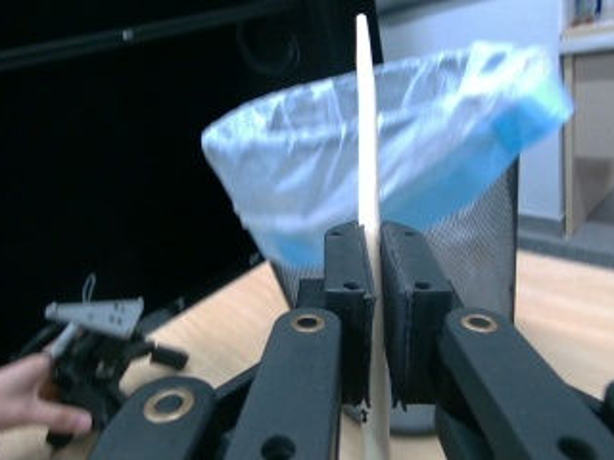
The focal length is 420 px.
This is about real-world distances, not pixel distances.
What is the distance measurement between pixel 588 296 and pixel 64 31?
1.372 metres

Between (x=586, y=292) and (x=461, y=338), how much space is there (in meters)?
0.462

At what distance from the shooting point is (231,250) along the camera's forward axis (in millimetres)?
1666

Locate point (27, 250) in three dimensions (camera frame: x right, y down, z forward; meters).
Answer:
(-0.798, 0.058, 1.245)

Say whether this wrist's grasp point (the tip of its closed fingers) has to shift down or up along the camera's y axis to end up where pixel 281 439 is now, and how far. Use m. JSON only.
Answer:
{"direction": "down", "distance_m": 0.019}

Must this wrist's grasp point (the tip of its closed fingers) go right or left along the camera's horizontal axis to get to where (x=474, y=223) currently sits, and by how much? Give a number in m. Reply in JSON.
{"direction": "right", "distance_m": 0.093}

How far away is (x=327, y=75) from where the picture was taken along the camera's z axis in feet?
5.385

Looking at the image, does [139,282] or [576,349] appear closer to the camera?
[576,349]

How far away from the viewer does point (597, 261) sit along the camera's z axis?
1.355 meters

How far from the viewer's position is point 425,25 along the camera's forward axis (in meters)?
1.571

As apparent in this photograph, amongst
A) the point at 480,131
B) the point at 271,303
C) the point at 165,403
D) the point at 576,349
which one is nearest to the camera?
the point at 165,403

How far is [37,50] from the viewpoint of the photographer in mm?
1146

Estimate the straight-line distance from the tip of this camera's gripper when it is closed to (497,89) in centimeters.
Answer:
14.2

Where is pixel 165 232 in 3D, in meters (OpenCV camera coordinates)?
(-0.489, 0.010, 1.490)

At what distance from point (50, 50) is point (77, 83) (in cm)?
10.0

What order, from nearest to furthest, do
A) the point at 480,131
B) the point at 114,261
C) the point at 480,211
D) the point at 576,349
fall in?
the point at 480,131 < the point at 480,211 < the point at 576,349 < the point at 114,261

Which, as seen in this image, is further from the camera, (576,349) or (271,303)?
(271,303)

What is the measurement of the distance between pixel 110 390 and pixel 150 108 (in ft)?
3.800

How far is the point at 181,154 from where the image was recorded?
1.469 m

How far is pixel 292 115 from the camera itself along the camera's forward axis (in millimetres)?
393

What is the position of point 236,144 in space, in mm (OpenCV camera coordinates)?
(-39, -48, 240)

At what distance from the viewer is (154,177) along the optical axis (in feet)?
4.689

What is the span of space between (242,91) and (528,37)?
1.005 meters

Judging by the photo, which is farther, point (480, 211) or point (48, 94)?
point (48, 94)

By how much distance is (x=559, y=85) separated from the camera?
225 mm

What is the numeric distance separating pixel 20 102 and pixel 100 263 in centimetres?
50.9

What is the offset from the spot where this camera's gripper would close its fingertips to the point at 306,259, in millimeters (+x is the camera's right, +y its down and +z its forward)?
(-17, 11, 137)
